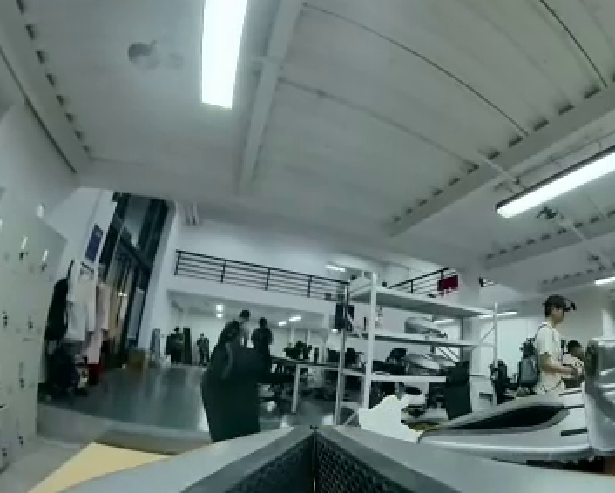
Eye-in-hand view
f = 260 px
Depth check: is the point at (265, 281) in front of the point at (204, 135) from the camera's point of view?
A. Yes B. No
B
Of the two, the point at (253, 270) and the point at (398, 145), which is closest to the camera?
A. the point at (398, 145) B. the point at (253, 270)
A
Can you tell how far the point at (206, 147) is from the camera?
A. 2.31 m B. 4.26 m
A
Please tell me whether the point at (298, 141) or the point at (279, 248) is farther from the camera.
A. the point at (279, 248) B. the point at (298, 141)
A
How far is the point at (206, 147) to the point at (398, 145)?
A. 1.64 m B. 4.71 m C. 2.78 m
A
From the point at (279, 248), how far is the point at (253, 270)?
A. 1.30 m B. 0.32 m C. 0.65 m
C
